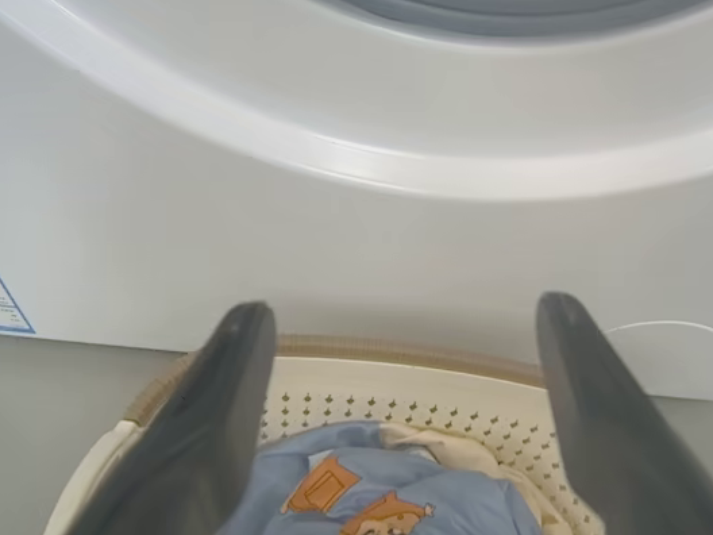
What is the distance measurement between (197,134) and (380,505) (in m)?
0.199

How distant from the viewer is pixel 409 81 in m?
0.278

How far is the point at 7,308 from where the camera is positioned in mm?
424

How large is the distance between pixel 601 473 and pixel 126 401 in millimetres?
421

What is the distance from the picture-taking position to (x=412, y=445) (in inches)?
15.57

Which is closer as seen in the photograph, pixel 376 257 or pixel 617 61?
pixel 617 61

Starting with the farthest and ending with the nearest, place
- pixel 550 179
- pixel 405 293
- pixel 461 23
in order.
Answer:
pixel 405 293, pixel 550 179, pixel 461 23

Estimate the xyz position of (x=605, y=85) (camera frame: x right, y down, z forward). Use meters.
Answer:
(0.107, -0.078, 0.273)

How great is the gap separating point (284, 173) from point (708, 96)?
19.0 cm

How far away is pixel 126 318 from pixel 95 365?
69mm

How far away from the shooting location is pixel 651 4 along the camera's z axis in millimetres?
235

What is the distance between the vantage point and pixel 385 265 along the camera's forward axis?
0.363 meters

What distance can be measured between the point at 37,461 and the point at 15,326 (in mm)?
84

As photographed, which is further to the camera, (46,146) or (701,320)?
(701,320)

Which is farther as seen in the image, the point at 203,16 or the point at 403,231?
the point at 403,231

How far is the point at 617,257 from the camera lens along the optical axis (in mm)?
344

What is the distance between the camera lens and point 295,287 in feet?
1.263

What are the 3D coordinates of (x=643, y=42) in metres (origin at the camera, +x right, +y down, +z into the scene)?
(0.116, -0.090, 0.253)

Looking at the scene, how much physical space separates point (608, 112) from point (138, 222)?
0.231m

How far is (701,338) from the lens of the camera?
0.414 meters

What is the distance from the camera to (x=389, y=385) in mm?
375

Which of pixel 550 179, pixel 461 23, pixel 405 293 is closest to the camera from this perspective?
pixel 461 23

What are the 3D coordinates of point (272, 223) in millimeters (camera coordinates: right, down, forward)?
(-41, -22, 337)
